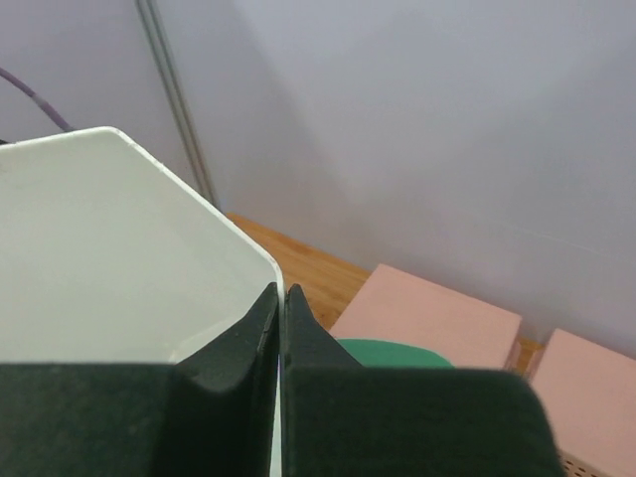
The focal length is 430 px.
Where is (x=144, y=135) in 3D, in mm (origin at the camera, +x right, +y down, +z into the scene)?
(-388, -230, 936)

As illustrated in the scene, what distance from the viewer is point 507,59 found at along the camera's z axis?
527 mm

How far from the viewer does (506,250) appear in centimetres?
69.7

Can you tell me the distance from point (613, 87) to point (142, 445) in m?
0.595

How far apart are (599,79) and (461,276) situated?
395 mm

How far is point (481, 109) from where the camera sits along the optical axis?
1.918 ft

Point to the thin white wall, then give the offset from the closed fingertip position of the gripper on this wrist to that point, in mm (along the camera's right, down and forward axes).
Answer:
(34, 258), offset (-120, -9, 43)

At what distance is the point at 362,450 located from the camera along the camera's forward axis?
0.030m

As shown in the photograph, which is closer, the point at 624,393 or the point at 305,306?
the point at 305,306

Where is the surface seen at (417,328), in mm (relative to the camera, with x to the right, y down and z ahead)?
(167, 151, 725)

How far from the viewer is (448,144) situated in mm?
645

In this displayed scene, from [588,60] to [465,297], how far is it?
1.363 feet

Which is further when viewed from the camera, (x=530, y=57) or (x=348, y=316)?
(x=348, y=316)

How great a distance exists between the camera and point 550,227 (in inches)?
24.65

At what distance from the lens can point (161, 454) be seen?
3.3cm

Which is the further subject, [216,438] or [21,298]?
[21,298]

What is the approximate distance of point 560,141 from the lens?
1.797 ft

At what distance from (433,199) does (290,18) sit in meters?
0.373
